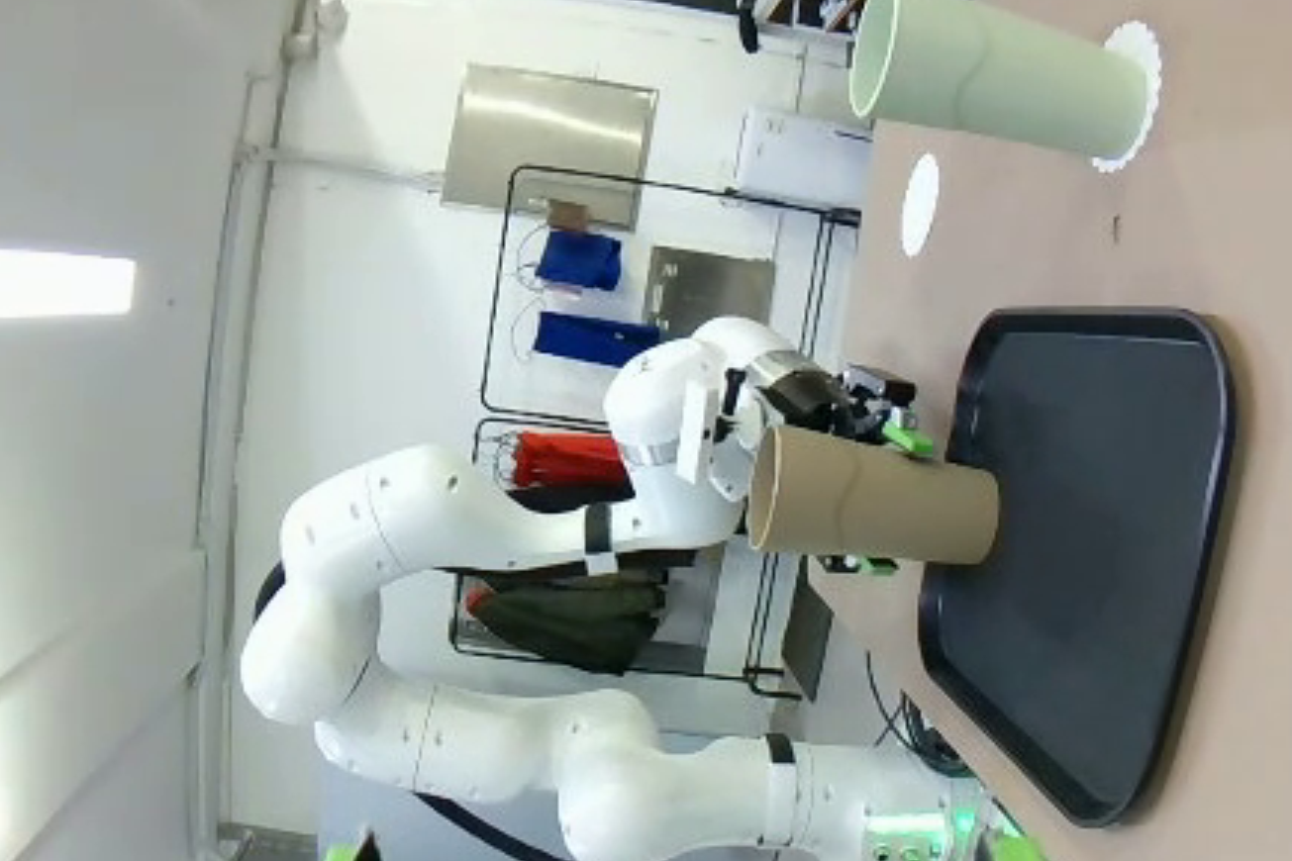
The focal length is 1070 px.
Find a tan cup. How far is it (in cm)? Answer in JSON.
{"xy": [830, 494], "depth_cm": 66.9}
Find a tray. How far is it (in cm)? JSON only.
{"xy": [1100, 414], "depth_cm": 56.7}
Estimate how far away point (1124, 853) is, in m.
0.49
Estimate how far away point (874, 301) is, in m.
1.04
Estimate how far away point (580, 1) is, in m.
4.02
